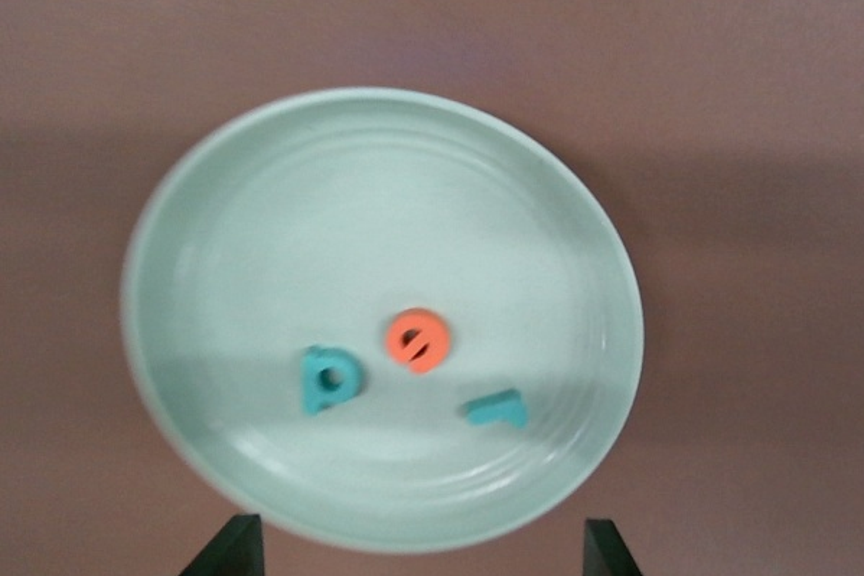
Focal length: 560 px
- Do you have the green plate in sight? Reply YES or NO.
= YES.
